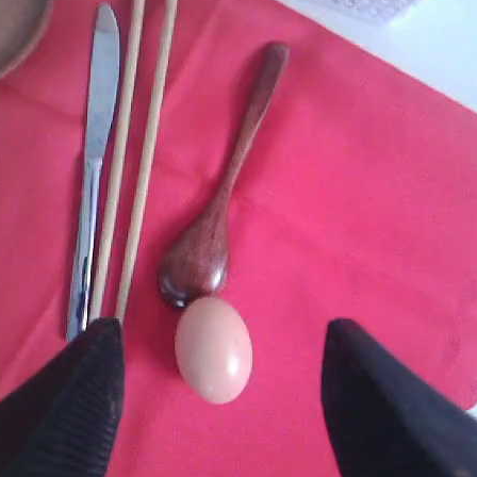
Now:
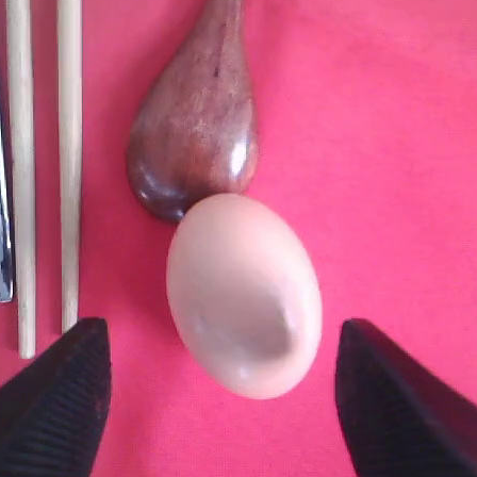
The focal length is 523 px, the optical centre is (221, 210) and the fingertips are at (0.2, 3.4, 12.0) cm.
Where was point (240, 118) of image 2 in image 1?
[221, 259]
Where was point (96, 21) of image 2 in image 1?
[152, 203]
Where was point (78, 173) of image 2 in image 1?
[131, 276]
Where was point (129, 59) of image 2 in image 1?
[166, 222]
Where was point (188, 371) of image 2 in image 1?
[174, 390]
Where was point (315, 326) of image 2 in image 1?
[249, 368]
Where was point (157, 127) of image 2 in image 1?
[179, 258]
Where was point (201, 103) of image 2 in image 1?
[203, 250]
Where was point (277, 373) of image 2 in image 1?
[227, 389]
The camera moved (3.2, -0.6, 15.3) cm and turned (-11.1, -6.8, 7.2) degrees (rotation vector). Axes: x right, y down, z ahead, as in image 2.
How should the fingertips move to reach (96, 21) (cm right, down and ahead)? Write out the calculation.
Match in image 1: (152, 203)
Lens distortion: small
Corrected for the turn = (152, 203) rotated by (11.1, 6.8, -7.2) degrees = (207, 106)
Disparity in x = 207 - 96 = 111 px
Pixels from centre = 207 - 221 = -14 px
Depth = (focal length · move right - pixels from centre · move ahead) / disparity = (523 · 3.2 - (-14) · 15.3) / 111 = (1673.6 - (-214.2)) / 111 = 1887.8 / 111 = 17.0 cm
Right of the camera = (x - centre x) · depth / focal length = (96 - 221) · 17.0 / 523 = -4.1 cm
Down from the camera = (y - centre y) · depth / focal length = (21 - 210) · 17.0 / 523 = -6.1 cm
From the fingertips = (right, down, depth) - fingertips = (-4.1, -6.1, 17.0) - (0.2, 3.4, 12.0) = (-4.3, -9.5, 5.0) cm
If I closed now, would that point be between the fingertips? no
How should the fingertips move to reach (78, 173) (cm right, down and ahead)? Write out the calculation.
Match in image 1: (131, 276)
Lens distortion: small
Corrected for the turn = (131, 276) rotated by (11.1, 6.8, -7.2) degrees = (197, 181)
Disparity in x = 197 - 78 = 119 px
Pixels from centre = 197 - 221 = -24 px
Depth = (focal length · move right - pixels from centre · move ahead) / disparity = (523 · 3.2 - (-24) · 15.3) / 119 = (1673.6 - (-367.2)) / 119 = 2040.8 / 119 = 17.1 cm
Right of the camera = (x - centre x) · depth / focal length = (78 - 221) · 17.1 / 523 = -4.7 cm
Down from the camera = (y - centre y) · depth / focal length = (173 - 210) · 17.1 / 523 = -1.2 cm
From the fingertips = (right, down, depth) - fingertips = (-4.7, -1.2, 17.1) - (0.2, 3.4, 12.0) = (-4.9, -4.6, 5.1) cm
If I closed now, would that point be between the fingertips? no
